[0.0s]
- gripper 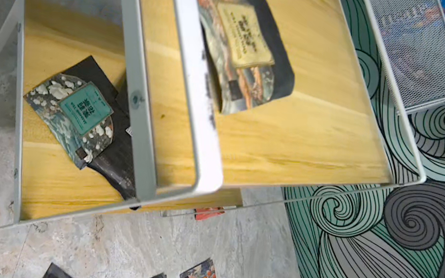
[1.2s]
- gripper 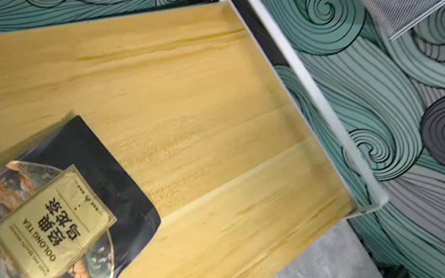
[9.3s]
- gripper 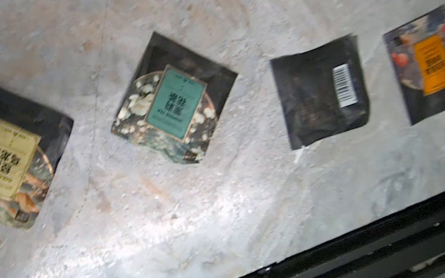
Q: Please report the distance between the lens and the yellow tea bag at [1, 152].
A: 8.6 in
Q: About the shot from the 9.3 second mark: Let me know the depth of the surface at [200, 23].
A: 11.0 in
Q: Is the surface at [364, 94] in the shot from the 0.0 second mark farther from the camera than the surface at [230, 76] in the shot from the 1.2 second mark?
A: yes
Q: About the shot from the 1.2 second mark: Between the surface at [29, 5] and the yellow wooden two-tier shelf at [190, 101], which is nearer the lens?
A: the yellow wooden two-tier shelf at [190, 101]
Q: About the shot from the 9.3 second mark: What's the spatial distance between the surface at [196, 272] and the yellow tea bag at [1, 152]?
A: 7.4 in
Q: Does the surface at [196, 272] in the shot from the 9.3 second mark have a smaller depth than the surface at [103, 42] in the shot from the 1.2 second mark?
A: no
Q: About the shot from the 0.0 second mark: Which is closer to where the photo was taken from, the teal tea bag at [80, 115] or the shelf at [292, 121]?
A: the shelf
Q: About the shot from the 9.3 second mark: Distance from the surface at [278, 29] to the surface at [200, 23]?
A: 2.9 in
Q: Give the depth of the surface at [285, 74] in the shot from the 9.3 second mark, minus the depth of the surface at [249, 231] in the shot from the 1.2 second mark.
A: 3.5 in
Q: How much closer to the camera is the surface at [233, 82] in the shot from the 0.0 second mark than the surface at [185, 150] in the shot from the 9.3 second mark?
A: 4.0 in
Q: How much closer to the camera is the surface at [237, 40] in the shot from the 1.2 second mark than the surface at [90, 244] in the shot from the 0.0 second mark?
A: 5.5 in
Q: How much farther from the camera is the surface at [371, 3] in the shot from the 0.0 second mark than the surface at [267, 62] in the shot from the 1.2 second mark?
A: 17.6 in
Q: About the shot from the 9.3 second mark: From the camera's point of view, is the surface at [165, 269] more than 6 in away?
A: yes
